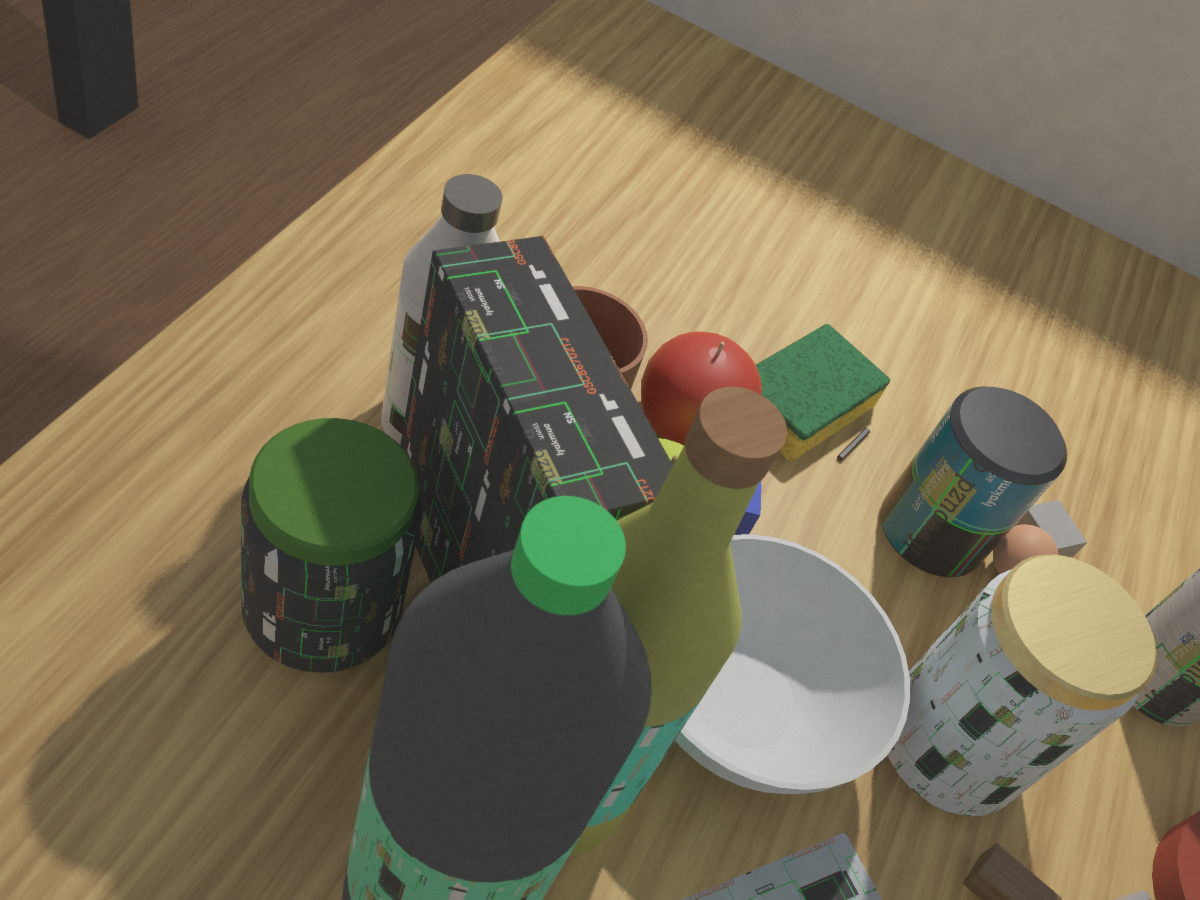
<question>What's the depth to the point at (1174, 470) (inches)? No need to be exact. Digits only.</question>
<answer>35</answer>
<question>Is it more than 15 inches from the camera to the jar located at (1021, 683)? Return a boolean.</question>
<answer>true</answer>
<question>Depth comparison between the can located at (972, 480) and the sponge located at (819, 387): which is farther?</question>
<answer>sponge</answer>
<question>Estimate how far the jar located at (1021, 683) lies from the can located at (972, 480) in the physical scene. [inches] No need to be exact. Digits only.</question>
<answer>6</answer>
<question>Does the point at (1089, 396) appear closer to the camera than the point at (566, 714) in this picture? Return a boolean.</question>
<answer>false</answer>
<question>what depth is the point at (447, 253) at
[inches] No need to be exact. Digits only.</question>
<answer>22</answer>
